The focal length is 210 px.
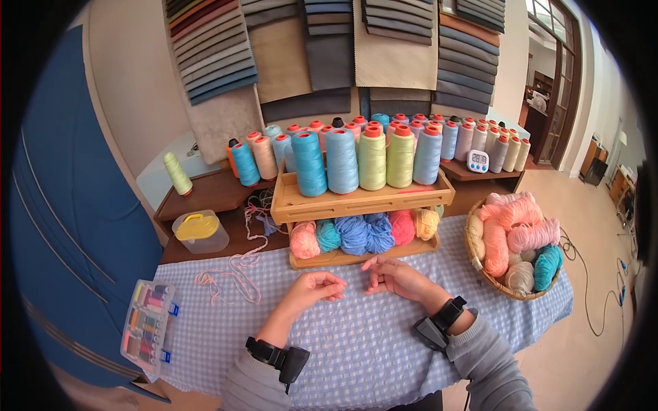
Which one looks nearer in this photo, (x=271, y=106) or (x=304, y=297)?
(x=304, y=297)

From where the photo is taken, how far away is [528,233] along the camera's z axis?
11.42 inches

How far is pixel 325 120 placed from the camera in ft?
1.681

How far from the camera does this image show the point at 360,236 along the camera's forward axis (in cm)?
40.2

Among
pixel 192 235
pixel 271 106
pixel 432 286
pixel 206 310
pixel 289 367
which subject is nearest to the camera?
pixel 289 367

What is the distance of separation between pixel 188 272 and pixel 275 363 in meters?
0.339

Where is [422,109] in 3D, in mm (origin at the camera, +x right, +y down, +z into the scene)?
(264, -294, 510)

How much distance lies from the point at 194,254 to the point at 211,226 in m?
0.121

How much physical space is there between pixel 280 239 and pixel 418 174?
1.124ft

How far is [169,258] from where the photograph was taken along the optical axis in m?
0.473

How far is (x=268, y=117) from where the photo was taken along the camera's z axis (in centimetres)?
51.8

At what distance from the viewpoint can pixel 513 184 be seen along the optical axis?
50.5cm

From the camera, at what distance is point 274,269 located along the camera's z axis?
1.445 ft

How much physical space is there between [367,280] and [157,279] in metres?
0.563

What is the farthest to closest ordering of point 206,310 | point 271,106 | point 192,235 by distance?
point 271,106 > point 192,235 > point 206,310

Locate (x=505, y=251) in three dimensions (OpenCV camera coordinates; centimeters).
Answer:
(36.7, 8.1, 32.1)

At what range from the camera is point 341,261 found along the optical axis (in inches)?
17.02

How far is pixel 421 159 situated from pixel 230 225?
1.657ft

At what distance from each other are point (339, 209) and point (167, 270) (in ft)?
1.672

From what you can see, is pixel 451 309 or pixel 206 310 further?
pixel 206 310

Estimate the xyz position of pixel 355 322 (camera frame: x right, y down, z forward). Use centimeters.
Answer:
(4.6, 20.1, 34.7)

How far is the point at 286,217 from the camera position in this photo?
343 mm
